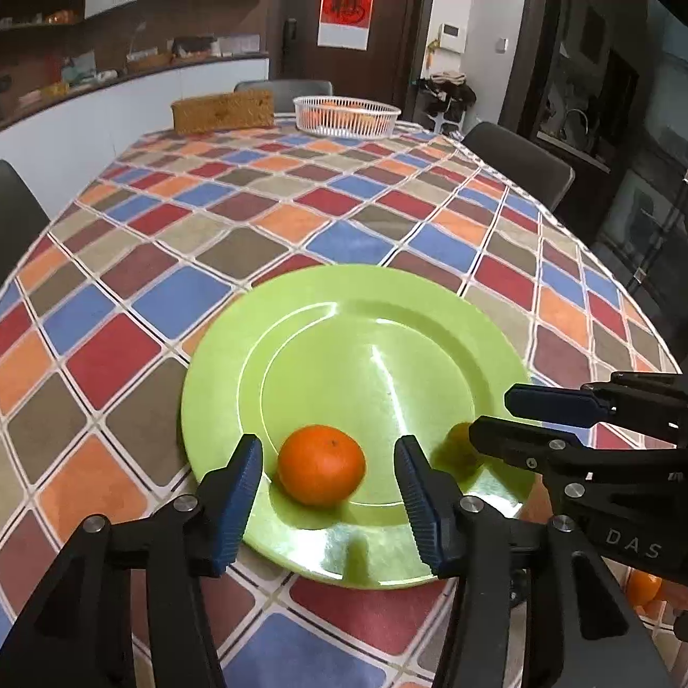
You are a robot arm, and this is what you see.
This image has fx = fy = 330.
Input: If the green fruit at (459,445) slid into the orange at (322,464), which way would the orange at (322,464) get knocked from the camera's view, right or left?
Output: Left
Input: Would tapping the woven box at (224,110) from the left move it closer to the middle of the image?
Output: Yes
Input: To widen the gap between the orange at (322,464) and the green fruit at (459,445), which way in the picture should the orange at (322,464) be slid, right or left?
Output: Left
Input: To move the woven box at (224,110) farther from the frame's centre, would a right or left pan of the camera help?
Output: Right
